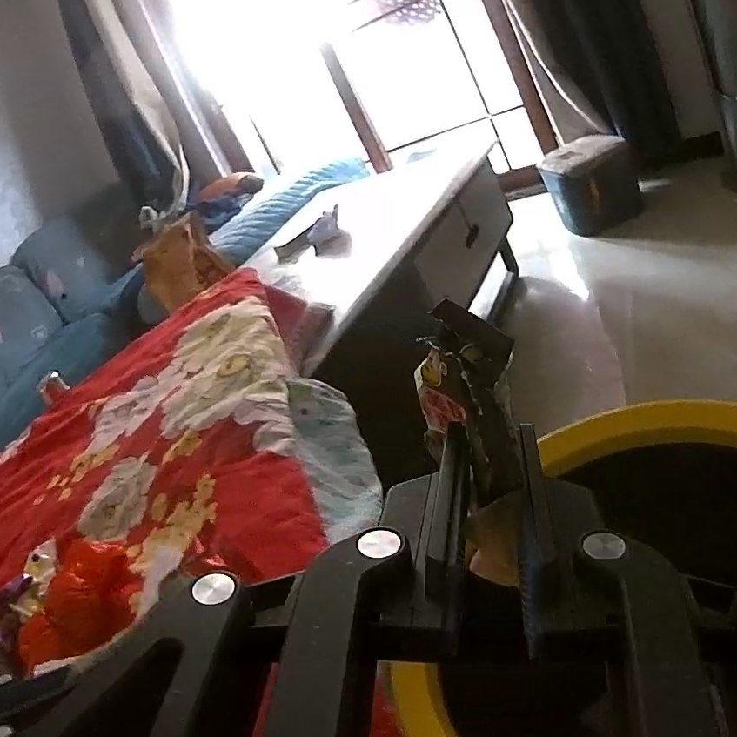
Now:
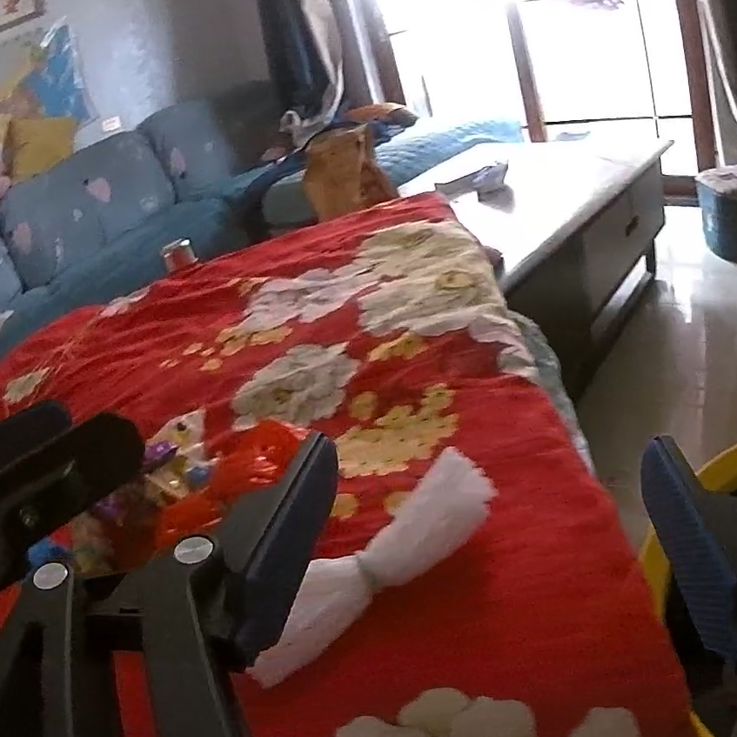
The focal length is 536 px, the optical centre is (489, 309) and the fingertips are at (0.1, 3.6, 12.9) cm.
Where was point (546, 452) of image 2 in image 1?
[280, 525]
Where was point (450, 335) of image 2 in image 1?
[218, 424]
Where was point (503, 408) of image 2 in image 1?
[251, 488]
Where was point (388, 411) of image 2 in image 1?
[174, 508]
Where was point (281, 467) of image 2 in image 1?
[88, 580]
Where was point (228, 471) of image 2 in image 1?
[53, 590]
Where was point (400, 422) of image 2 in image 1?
[181, 517]
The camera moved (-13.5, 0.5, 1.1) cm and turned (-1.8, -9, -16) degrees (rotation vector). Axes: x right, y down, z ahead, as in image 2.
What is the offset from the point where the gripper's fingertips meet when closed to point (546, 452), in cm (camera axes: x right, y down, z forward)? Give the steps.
Same point in image 1: (280, 525)
Lens distortion: too large to triangulate
Depth ≈ 28.2 cm
Right of the camera ≈ 3.1 cm
Down from the camera ≈ 7.8 cm
From the fingertips = (right, down, depth) − fingertips = (3.1, 7.8, 28.2) − (0.1, 3.6, 12.9) = (3.0, 4.2, 15.3) cm
If I closed now, would that point be between the fingertips? no
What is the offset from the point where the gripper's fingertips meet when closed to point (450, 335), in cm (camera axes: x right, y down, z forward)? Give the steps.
Same point in image 1: (218, 424)
Lens distortion: too large to triangulate
Depth ≈ 39.2 cm
Right of the camera = (x − centre x) × depth ÷ focal length = (450 − 489) × 39.2 ÷ 536 = -2.9 cm
Down from the camera = (y − centre y) × depth ÷ focal length = (335 − 309) × 39.2 ÷ 536 = 1.9 cm
From the fingertips = (right, down, depth) − fingertips = (-2.9, 1.9, 39.2) − (0.1, 3.6, 12.9) = (-3.0, -1.7, 26.3) cm
If I closed now, would that point be between the fingertips? no
